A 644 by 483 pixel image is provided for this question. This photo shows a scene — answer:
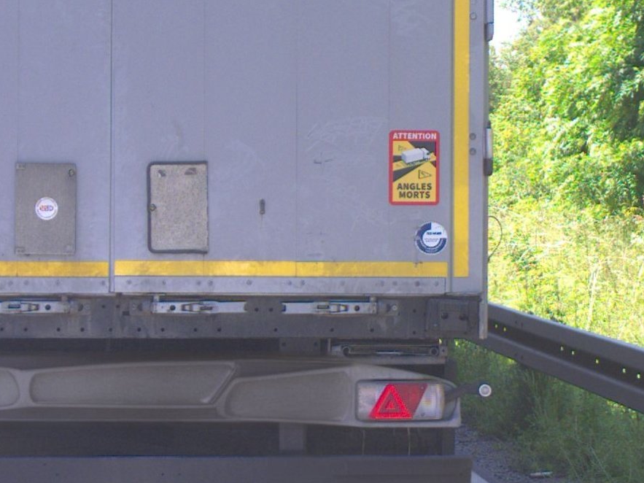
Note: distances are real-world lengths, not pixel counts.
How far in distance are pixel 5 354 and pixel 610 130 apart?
2416 cm

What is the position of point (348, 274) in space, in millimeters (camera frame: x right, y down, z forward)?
(90, 110, 8342)

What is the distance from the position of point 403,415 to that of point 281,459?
1.10 meters

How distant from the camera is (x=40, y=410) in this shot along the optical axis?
8.54 metres

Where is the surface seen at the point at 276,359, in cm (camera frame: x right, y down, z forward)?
(-20, 50, 1079)

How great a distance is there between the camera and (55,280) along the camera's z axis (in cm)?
831

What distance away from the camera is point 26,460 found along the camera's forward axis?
30.8 feet

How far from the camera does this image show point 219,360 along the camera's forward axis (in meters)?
11.8

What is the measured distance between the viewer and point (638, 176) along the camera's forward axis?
29300 millimetres

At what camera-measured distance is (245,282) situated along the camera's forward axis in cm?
831

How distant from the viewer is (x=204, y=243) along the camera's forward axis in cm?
852

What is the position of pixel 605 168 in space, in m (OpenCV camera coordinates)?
(3.29, -0.84, 29.23)

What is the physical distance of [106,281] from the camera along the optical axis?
8324mm

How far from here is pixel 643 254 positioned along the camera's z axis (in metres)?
24.9

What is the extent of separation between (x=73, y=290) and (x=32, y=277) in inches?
6.3

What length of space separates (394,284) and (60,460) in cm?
181
